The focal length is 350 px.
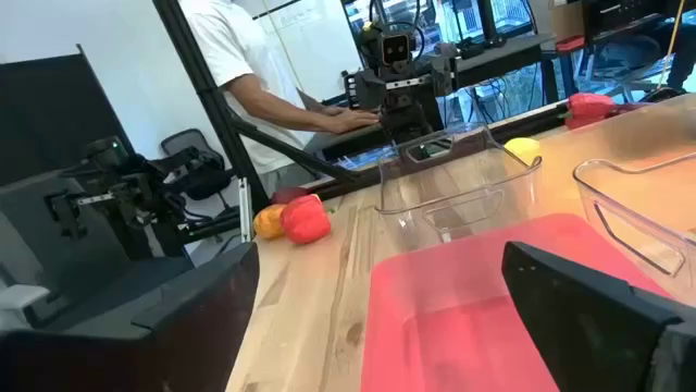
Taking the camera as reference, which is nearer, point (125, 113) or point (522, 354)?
point (522, 354)

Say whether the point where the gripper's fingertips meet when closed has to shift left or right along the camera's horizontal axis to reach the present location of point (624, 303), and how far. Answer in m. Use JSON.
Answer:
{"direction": "right", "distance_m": 0.041}

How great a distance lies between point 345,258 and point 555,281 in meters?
0.44

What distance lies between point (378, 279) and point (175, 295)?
0.917 feet

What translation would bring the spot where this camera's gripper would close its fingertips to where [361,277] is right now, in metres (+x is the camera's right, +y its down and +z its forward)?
(-0.002, 0.085, 0.348)

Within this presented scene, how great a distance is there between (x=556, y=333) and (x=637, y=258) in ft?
1.04

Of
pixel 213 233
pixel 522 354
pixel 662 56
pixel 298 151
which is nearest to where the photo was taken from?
pixel 522 354

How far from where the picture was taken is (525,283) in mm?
96

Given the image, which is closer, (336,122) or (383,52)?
(383,52)

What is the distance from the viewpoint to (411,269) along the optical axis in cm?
35.0

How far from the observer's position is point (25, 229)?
1.55 m

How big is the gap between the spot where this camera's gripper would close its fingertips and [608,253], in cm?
21.9

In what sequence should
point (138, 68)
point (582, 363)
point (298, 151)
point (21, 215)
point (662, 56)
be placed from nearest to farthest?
1. point (582, 363)
2. point (298, 151)
3. point (21, 215)
4. point (662, 56)
5. point (138, 68)

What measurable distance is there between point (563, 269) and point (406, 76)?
20.62 inches

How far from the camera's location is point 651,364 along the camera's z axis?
61mm

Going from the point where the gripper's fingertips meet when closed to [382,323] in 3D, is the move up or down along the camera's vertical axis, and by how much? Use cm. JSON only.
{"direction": "down", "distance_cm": 9.3}

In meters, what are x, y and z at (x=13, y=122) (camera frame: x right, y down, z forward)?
(-1.772, -0.383, 1.819)

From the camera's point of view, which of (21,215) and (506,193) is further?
(21,215)

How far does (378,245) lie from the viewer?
0.52 m

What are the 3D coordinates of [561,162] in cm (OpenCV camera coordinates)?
(28.4, -4.6, 48.5)

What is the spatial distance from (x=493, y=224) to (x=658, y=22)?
2.56 meters

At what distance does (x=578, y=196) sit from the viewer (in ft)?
1.47

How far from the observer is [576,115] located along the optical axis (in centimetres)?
62.3

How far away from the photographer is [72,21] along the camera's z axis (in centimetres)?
241.9

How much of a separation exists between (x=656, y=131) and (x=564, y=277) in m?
0.53

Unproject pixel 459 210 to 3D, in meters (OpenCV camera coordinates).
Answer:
(0.099, 0.013, 0.336)

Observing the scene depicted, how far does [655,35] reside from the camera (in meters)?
2.29
